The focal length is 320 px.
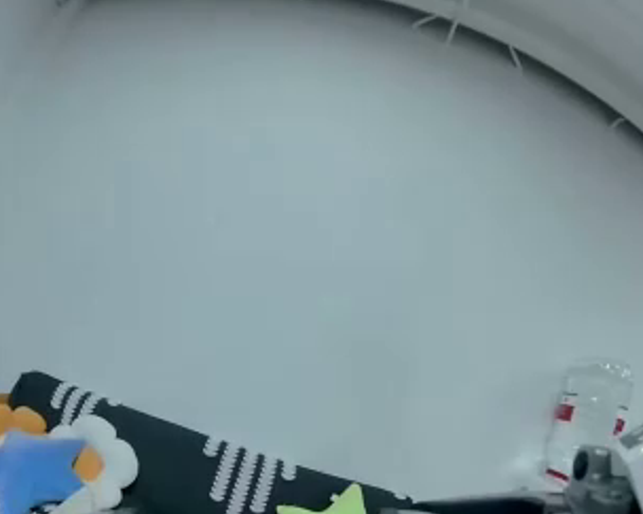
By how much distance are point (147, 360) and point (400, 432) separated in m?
0.893

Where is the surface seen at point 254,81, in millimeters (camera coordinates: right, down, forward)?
(-248, -748, 1336)

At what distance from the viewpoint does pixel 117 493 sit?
2.003 feet

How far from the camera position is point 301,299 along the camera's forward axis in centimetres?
104.9

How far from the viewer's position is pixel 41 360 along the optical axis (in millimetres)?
867

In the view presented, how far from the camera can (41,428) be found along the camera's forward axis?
685 mm

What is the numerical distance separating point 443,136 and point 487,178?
0.768ft

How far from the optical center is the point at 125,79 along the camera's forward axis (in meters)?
1.311

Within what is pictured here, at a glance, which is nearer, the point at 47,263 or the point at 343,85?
the point at 47,263

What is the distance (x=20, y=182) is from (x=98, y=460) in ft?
4.197

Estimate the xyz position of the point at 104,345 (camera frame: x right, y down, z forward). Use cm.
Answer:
(-75.1, 27.2, 92.0)

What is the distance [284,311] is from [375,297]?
1.001 ft

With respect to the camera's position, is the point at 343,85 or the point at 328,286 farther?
the point at 343,85

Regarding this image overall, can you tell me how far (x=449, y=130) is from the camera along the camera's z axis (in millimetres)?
1337

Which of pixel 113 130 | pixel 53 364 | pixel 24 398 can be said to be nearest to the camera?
pixel 24 398

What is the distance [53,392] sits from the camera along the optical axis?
2.575 feet

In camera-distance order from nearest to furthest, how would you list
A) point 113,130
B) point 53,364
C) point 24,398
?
1. point 24,398
2. point 53,364
3. point 113,130

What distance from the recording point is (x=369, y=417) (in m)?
0.947

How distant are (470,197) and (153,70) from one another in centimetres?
142.7

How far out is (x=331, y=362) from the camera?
3.251 feet

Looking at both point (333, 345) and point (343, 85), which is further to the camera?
point (343, 85)

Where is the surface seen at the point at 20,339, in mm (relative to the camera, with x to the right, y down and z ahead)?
(-1163, 239, 883)

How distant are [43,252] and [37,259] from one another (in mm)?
39
